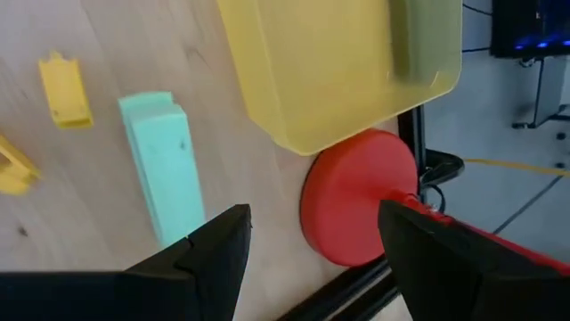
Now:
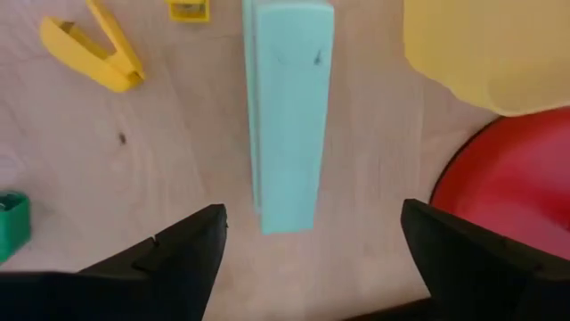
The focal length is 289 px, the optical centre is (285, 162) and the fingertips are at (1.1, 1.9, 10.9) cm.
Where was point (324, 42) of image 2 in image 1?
[184, 135]
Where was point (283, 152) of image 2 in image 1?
[173, 209]
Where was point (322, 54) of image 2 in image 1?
[185, 142]
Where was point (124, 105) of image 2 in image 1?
[23, 203]
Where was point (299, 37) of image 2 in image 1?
[166, 136]
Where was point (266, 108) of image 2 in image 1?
[153, 184]
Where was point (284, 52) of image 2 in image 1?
[157, 146]
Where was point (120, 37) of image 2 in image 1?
[13, 151]
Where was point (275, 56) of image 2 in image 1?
[152, 151]
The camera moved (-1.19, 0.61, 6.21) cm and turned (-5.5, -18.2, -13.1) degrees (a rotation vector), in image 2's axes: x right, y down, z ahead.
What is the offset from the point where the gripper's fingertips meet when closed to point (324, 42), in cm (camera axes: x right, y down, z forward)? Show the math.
Match in image 1: (184, 135)
Lens distortion: small
Without the rotation = (184, 135) rotated by (5.5, 18.2, 13.1) degrees = (290, 98)
Shift in y = 98 - 42 = 56 px
Pixels from centre = 98 - 162 = -64 px
Depth = (focal length · move down - pixels from centre · move ahead) / shift = (289 · 0.61 - (-64) · 6.21) / 56 = (176.29 - (-397.44)) / 56 = 573.73 / 56 = 10.2 cm
Right of the camera = (x - centre x) · depth / focal length = (324 - 285) · 10.2 / 289 = 1.4 cm
Down from the camera = (y - centre y) · depth / focal length = (42 - 162) · 10.2 / 289 = -4.2 cm
Offset = (right, down, depth) - fingertips = (1.4, -4.2, 10.2) - (1.1, 1.9, 10.9) = (0.3, -6.1, -0.7) cm
Between the fingers? no
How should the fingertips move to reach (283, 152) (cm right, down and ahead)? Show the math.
Match in image 1: (173, 209)
Lens distortion: small
Without the rotation = (173, 209) rotated by (5.5, 18.2, 13.1) degrees = (266, 164)
Shift in x = 266 - 283 = -17 px
Pixels from centre = 266 - 285 = -19 px
Depth = (focal length · move right - pixels from centre · move ahead) / shift = (289 · (-1.19) - (-19) · 6.21) / (-17) = (-343.91 - (-117.99)) / (-17) = -225.92 / (-17) = 13.3 cm
Right of the camera = (x - centre x) · depth / focal length = (283 - 285) · 13.3 / 289 = -0.1 cm
Down from the camera = (y - centre y) · depth / focal length = (152 - 162) · 13.3 / 289 = -0.5 cm
Offset = (right, down, depth) - fingertips = (-0.1, -0.5, 13.3) - (1.1, 1.9, 10.9) = (-1.2, -2.4, 2.4) cm
Between the fingers? no
